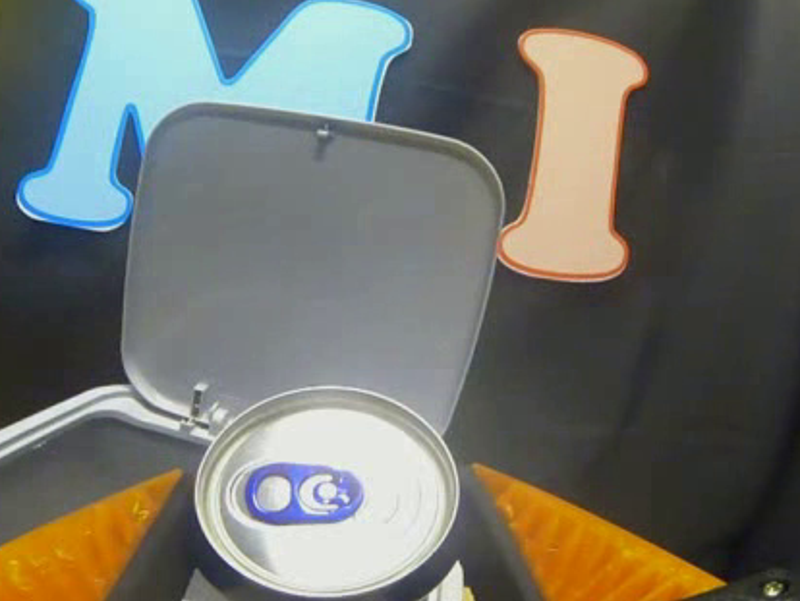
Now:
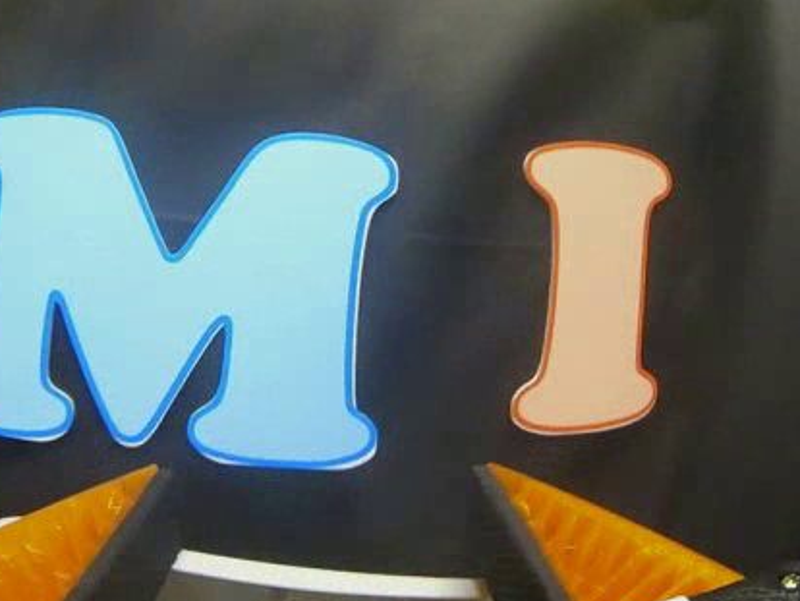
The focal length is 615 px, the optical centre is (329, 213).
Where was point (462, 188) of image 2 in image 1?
[465, 53]
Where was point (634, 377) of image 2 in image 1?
[608, 238]
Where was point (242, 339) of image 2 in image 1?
hidden
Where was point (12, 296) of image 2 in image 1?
[94, 107]
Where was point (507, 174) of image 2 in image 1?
[503, 47]
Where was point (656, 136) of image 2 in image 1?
[637, 36]
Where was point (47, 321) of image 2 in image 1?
[121, 129]
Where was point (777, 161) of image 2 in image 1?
[750, 72]
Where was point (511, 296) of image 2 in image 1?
[498, 145]
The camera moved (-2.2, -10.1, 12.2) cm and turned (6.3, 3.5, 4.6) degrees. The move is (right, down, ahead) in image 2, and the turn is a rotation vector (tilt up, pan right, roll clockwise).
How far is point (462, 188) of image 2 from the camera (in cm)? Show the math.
Same point in image 1: (465, 53)
Lens distortion: too large to triangulate
Depth by eye ≈ 50.4 cm
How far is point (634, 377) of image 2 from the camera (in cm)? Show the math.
Same point in image 1: (608, 238)
Lens distortion: too large to triangulate
Depth by eye ≈ 48.5 cm
